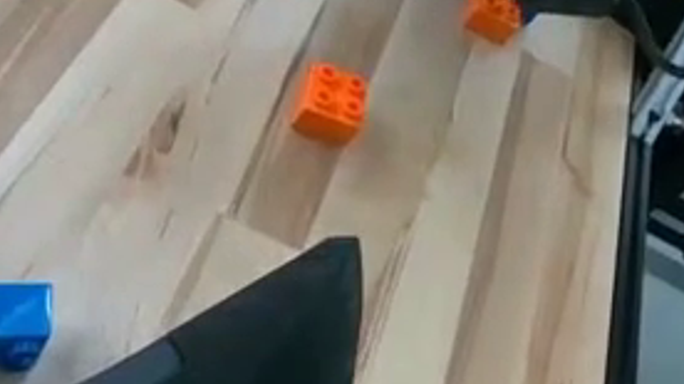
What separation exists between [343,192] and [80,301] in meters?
0.134

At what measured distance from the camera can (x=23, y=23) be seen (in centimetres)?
39.5

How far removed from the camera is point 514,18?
1.671 ft

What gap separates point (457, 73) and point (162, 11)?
0.175 metres

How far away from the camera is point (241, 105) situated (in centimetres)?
42.1

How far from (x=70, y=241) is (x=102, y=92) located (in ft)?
0.247

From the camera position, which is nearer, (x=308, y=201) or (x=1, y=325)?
(x=1, y=325)

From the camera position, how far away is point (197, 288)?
14.53 inches

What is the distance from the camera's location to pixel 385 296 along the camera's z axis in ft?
1.321

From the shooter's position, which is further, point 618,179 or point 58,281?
point 618,179

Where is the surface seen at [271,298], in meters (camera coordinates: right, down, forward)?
(-0.007, 0.011, 0.088)

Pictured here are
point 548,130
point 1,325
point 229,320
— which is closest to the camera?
point 229,320

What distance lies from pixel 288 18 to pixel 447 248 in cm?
15.7

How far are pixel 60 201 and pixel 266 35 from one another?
14.3cm

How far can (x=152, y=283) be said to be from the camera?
0.363m

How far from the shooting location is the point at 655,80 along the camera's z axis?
546mm

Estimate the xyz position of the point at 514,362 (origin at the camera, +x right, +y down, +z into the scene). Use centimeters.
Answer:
(9.0, 8.9, 41.4)

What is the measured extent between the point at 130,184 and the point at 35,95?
57 mm

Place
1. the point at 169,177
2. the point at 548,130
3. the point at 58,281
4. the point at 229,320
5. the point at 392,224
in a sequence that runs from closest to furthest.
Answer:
the point at 229,320 → the point at 58,281 → the point at 169,177 → the point at 392,224 → the point at 548,130

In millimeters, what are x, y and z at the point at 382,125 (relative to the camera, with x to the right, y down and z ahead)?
(24, -38, 452)

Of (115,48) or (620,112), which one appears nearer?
(115,48)

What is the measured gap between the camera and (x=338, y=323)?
96mm

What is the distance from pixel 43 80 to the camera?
15.20 inches
